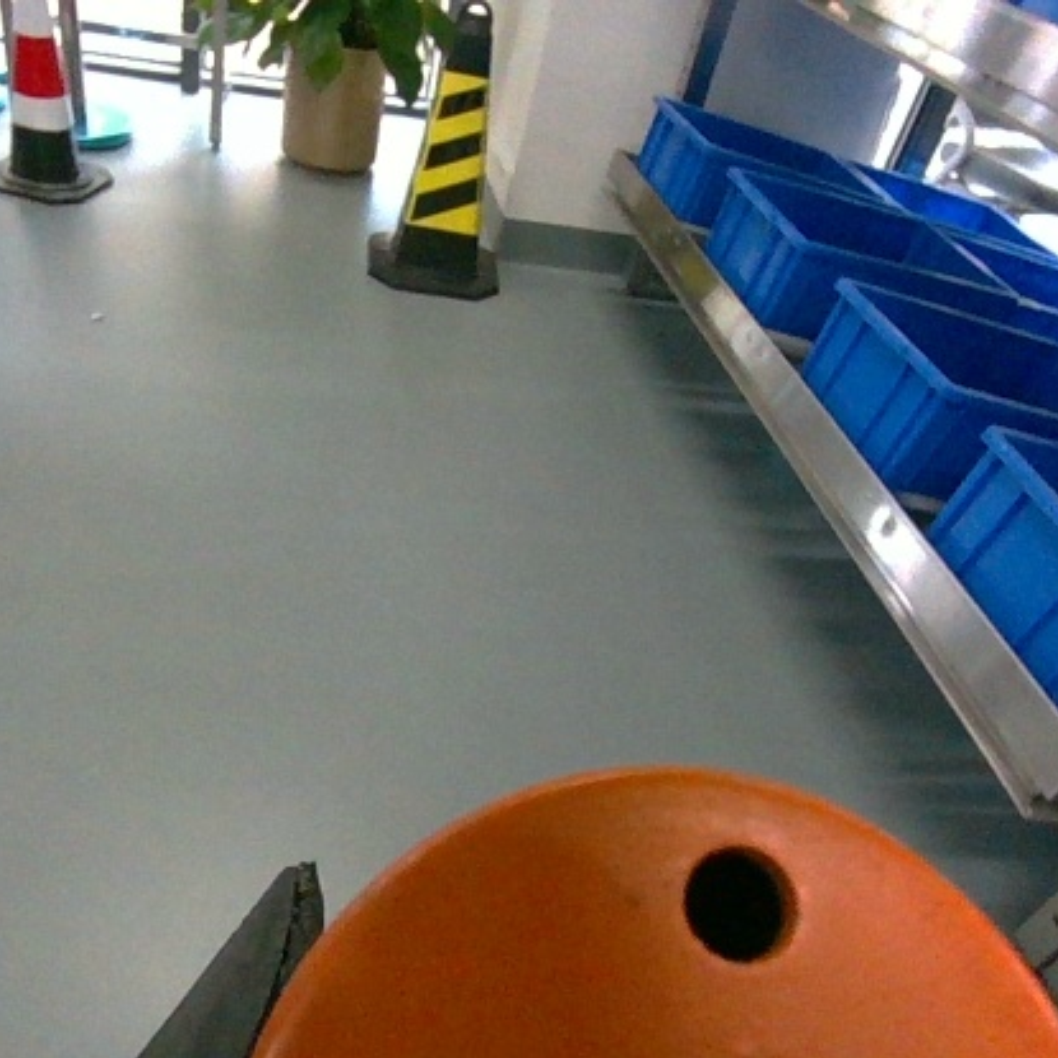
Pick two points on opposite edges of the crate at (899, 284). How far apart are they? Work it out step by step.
Actual span ≈ 57.1 cm
Opposite edges: (712, 239), (1007, 310)
Span in the image = √((1007 − 712)² + (310 − 239)²) = 303 px
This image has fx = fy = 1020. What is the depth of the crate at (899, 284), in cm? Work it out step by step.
Distance from the camera = focal length × actual span ÷ span in the image = 1020 × 57.1 ÷ 303 = 192.2 cm
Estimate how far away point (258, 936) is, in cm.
9.2
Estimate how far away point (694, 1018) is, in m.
0.081
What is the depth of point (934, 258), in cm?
214.0
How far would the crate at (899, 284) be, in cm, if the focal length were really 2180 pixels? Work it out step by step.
Distance from the camera = focal length × actual span ÷ span in the image = 2180 × 57.1 ÷ 303 = 410.8 cm
